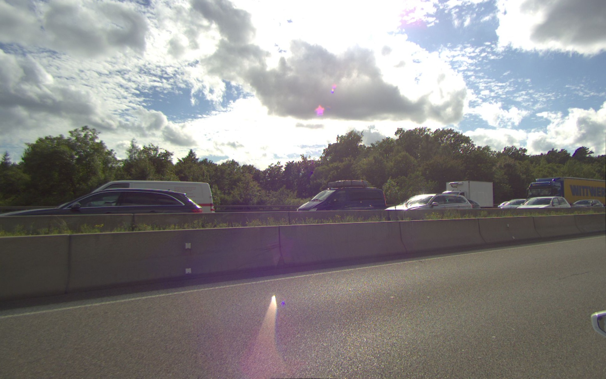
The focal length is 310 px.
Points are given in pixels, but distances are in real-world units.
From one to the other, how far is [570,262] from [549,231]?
20.1 feet

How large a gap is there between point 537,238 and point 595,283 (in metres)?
6.13

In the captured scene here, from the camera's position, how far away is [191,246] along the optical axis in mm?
5589

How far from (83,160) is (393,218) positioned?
3216cm

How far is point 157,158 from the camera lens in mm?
33882

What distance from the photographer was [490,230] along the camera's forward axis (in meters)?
10.2

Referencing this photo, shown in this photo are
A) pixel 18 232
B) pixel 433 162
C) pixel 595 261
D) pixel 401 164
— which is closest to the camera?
pixel 18 232

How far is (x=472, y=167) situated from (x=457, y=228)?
196ft

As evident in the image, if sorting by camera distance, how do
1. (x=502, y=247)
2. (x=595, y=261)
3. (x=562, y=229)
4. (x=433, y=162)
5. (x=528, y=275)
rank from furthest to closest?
1. (x=433, y=162)
2. (x=562, y=229)
3. (x=502, y=247)
4. (x=595, y=261)
5. (x=528, y=275)

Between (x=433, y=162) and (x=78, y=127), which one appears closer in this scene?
(x=78, y=127)

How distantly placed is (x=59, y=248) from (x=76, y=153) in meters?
30.2

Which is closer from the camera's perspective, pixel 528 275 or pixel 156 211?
pixel 528 275

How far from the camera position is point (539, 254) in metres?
7.84

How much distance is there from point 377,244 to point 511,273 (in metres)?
2.78

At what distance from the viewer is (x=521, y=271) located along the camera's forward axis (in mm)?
6030

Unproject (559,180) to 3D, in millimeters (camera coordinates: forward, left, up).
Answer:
(35566, -29088, 1227)

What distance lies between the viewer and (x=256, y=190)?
37.9m

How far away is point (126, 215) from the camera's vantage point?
6179mm

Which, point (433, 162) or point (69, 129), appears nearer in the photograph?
point (69, 129)

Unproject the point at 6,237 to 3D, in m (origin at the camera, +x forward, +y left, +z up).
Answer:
(4.35, 4.18, -0.61)

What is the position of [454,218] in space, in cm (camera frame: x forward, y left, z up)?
(944, -455, -78)

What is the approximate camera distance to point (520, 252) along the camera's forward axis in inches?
319

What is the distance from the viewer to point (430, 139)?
72.5 m
